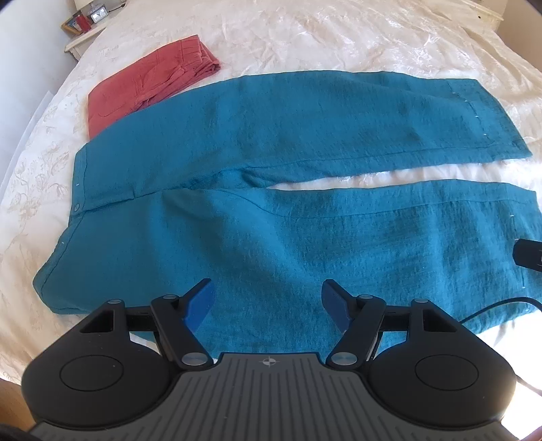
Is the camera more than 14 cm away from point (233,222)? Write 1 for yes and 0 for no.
1
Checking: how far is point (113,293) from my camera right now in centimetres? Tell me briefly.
Looks like 27.8 cm.
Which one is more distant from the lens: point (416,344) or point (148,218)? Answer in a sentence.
Point (148,218) is the more distant one.
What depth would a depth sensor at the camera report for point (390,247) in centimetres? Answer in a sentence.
I'd estimate 27.0 cm.
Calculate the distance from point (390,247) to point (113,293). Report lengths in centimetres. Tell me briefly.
Close to 35.4 cm.
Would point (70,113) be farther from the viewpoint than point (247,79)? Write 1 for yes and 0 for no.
1
